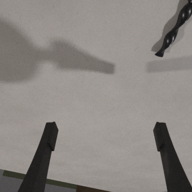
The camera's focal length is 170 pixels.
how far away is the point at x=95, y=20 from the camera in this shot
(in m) 0.113
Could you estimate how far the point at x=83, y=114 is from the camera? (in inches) 8.2
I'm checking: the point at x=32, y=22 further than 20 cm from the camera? No
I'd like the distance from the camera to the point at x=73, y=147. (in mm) 296
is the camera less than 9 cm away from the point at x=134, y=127 No
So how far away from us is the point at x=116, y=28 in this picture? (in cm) 11.6
